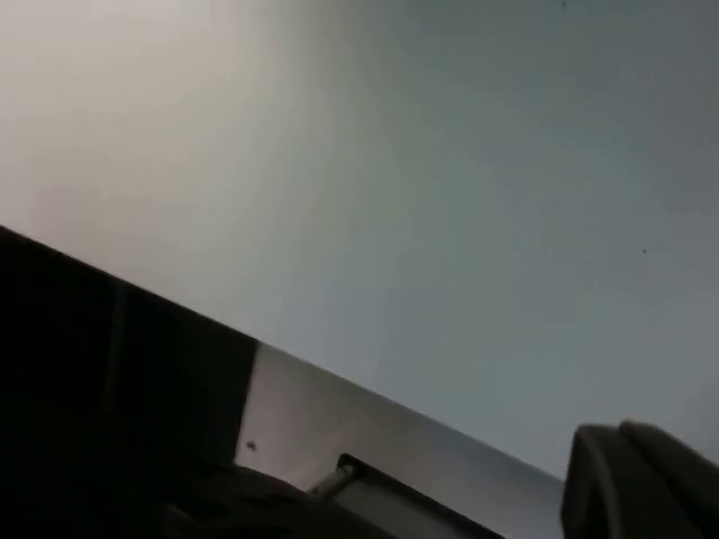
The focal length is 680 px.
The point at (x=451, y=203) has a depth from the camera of 34.2 cm.
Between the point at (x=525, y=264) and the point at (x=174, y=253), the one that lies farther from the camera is the point at (x=174, y=253).
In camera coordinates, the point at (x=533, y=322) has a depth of 32.9 cm.
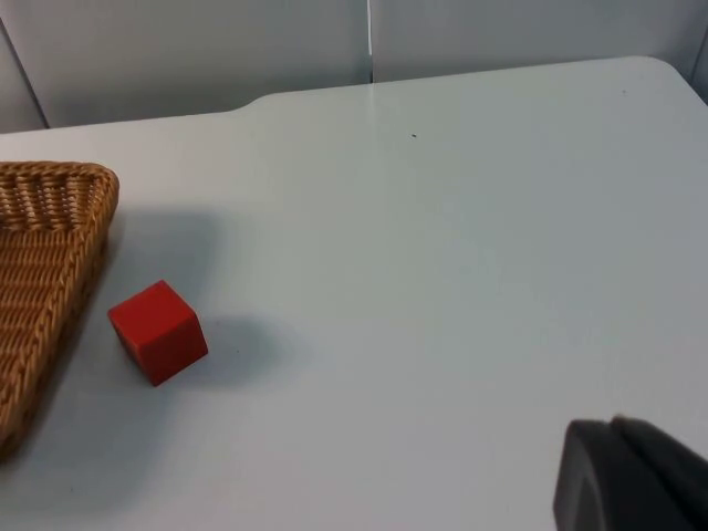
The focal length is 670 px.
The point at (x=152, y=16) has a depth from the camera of 75.8 cm.
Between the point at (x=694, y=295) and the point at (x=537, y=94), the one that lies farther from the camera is the point at (x=537, y=94).
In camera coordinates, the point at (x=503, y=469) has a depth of 45.7 cm.
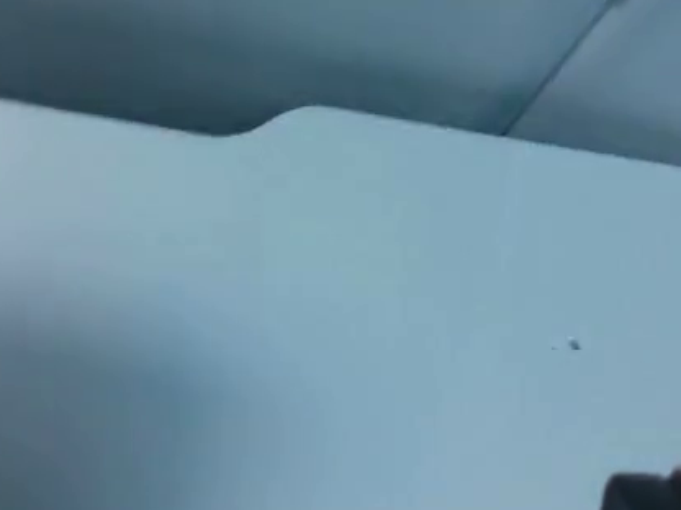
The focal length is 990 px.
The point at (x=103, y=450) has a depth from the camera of 46.2 cm.
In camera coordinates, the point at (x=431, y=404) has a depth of 50.4 cm.
